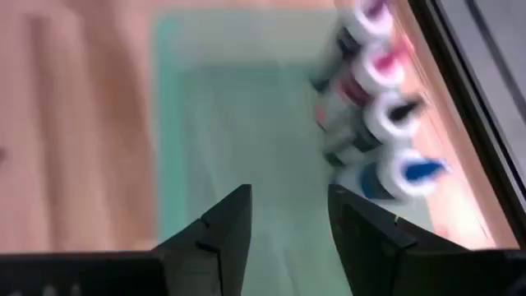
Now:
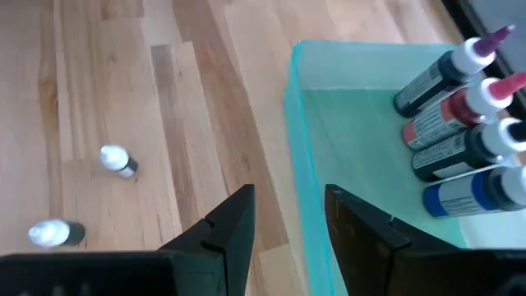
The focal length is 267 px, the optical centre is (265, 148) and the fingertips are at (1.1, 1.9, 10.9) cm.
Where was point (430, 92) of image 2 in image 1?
[334, 66]
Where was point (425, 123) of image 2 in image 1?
[332, 102]
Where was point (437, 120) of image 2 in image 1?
[339, 99]
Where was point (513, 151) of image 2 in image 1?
[392, 137]
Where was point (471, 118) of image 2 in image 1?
[363, 99]
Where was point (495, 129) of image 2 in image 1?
[376, 113]
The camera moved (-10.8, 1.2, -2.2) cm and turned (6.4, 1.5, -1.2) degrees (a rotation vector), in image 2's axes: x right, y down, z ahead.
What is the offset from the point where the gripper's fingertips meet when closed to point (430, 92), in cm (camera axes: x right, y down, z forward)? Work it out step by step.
Match in image 1: (334, 66)
Lens distortion: small
Corrected for the turn = (334, 66) rotated by (-6.4, -1.5, 1.2) degrees = (326, 99)
Disparity in x = 326 - 430 = -104 px
Pixels from centre = 326 - 265 = 61 px
Depth = (focal length * move right - pixels from centre * move ahead) / disparity = (267 * (-10.8) - 61 * (-2.2)) / (-104) = (-2883.6 - (-134.2)) / (-104) = -2749.4 / (-104) = 26.4 cm
Right of the camera ~ 16.5 cm
Down from the camera ~ -5.6 cm
From the fingertips = (right, down, depth) - fingertips = (16.5, -5.6, 26.4) - (1.1, 1.9, 10.9) = (15.4, -7.5, 15.5) cm
Is that point where the fingertips would close? no
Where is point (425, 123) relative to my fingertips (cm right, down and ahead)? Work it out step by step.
Match in image 1: (332, 102)
Lens distortion: small
Corrected for the turn = (332, 102) rotated by (-6.4, -1.5, 1.2) degrees = (324, 134)
Disparity in x = 324 - 425 = -101 px
Pixels from centre = 324 - 265 = 59 px
Depth = (focal length * move right - pixels from centre * move ahead) / disparity = (267 * (-10.8) - 59 * (-2.2)) / (-101) = (-2883.6 - (-129.8)) / (-101) = -2753.8 / (-101) = 27.3 cm
Right of the camera = (x - centre x) * depth / focal length = (425 - 265) * 27.3 / 267 = 16.4 cm
Down from the camera = (y - centre y) * depth / focal length = (123 - 148) * 27.3 / 267 = -2.6 cm
From the fingertips = (right, down, depth) - fingertips = (16.4, -2.6, 27.3) - (1.1, 1.9, 10.9) = (15.3, -4.5, 16.4) cm
Is that point where the fingertips would close? no
